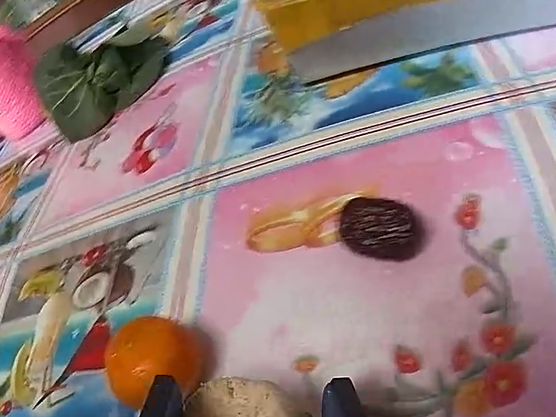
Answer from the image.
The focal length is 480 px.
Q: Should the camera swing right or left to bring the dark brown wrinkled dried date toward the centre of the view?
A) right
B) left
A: A) right
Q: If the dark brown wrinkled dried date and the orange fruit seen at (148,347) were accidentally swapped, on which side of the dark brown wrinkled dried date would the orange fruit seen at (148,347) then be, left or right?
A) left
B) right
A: B) right
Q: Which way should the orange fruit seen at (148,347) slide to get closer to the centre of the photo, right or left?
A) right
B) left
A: A) right
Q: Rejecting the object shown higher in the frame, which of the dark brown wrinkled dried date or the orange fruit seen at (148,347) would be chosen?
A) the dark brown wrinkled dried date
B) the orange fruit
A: B) the orange fruit
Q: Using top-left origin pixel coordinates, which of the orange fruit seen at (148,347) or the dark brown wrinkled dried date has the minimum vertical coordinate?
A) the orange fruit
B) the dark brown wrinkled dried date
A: B) the dark brown wrinkled dried date
